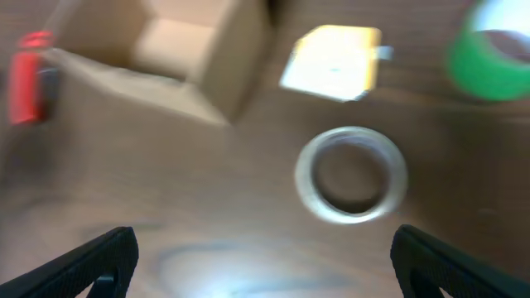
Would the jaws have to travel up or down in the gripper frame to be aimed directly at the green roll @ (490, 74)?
up
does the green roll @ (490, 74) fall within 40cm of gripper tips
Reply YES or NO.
YES
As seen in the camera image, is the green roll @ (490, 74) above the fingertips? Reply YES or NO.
YES
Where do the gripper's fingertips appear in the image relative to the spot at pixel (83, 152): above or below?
below
